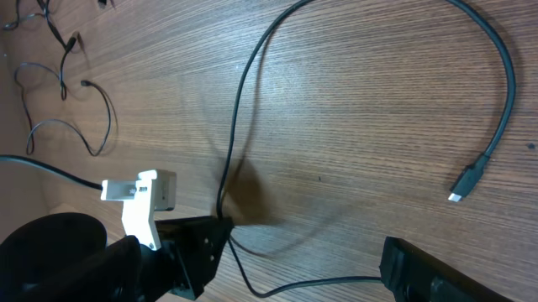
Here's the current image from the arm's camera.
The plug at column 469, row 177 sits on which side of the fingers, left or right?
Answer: Right
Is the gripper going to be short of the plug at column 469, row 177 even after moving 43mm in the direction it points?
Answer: Yes
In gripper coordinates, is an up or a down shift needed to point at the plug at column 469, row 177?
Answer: Down
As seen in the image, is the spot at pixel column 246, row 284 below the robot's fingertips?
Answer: Yes
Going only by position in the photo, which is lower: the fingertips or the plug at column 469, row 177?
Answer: The fingertips
